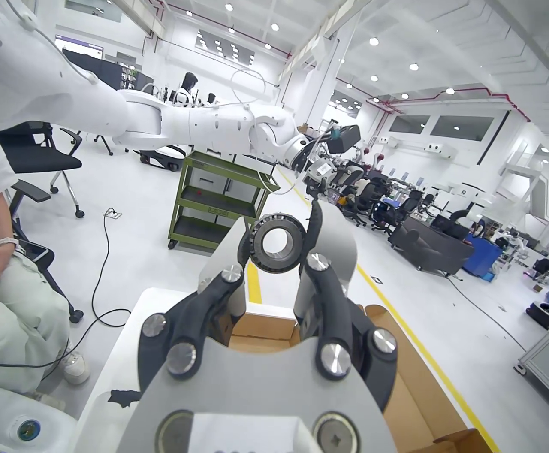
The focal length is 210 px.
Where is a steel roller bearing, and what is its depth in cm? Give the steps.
Pixel: (285, 260)
Endpoints: (270, 272), (281, 213)
Apparent span = sqrt((281 - 270)^2 + (272 - 213)^2) = 60 px
Actual span ≈ 3.6 cm
Depth = focal length * actual span / apparent span = 210 * 3.6 / 60 = 12.6 cm
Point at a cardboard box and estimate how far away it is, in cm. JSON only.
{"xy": [422, 419], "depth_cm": 36.3}
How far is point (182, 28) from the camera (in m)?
5.53
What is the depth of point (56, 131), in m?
2.84
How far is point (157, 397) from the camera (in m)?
0.05
